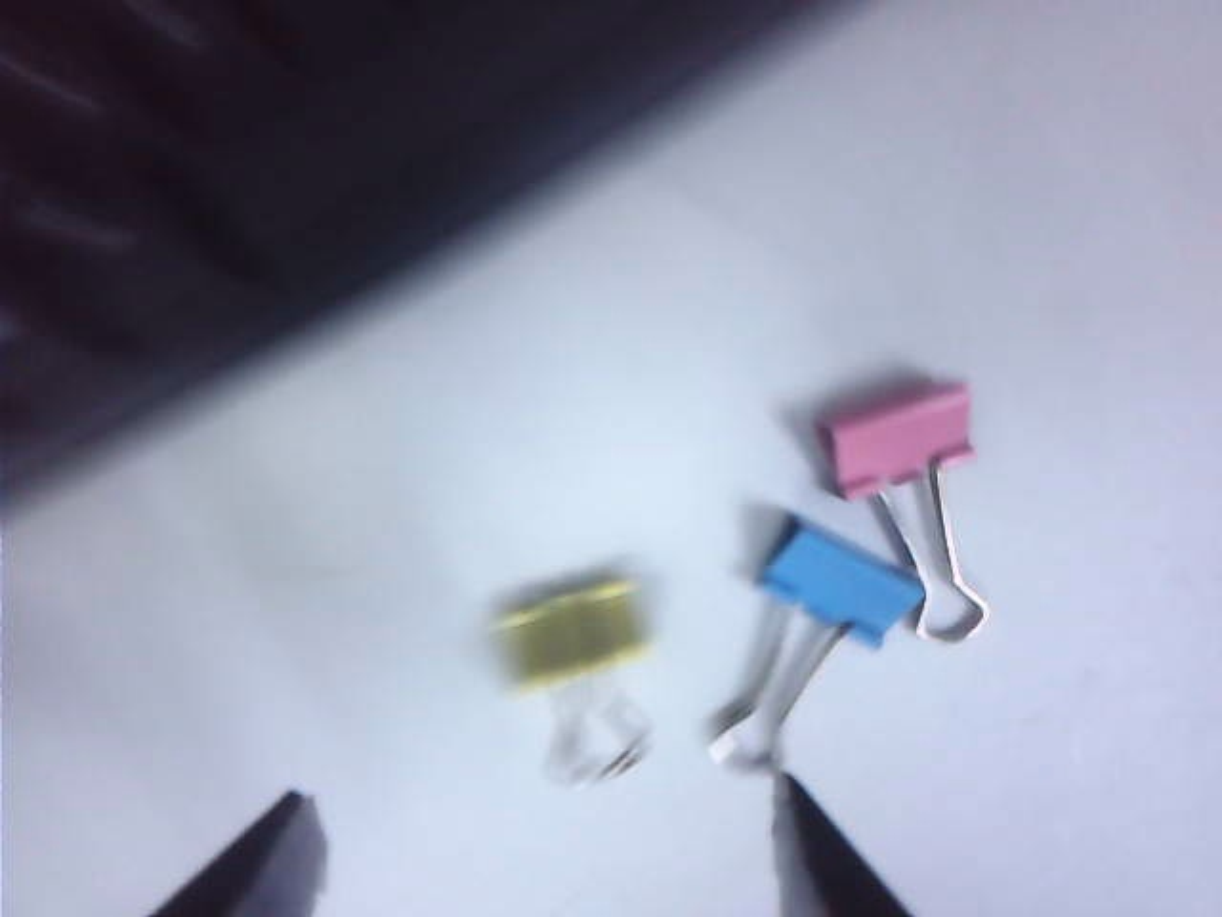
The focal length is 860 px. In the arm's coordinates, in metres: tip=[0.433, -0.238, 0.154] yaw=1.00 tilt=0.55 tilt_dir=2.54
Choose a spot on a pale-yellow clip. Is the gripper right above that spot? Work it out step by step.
Pale-yellow clip: pixel (569, 633)
Spot straight below the gripper: (569, 680)
Error right in the image ~ 0.000 m
Error up in the image ~ 0.008 m
Image right, in the arm's axes = (cos(yaw), sin(yaw)) = (cos(1.00), sin(1.00)) = (0.540, 0.841)
Image up, in the arm's axes = (-sin(yaw), cos(yaw)) = (-0.841, 0.540)
Move = error right * image right + error up * image up = 0.000 * (0.540, 0.841) + 0.008 * (-0.841, 0.540) = (-0.007, 0.004) m
New position = tip + move = (0.433, -0.238) + (-0.007, 0.004) = (0.426, -0.234) m
Length of the move = sqrt((-0.007)**2 + 0.004**2) = 0.008 m
Lined up (within 0.02 m)? 0.008 < 0.02, so yes
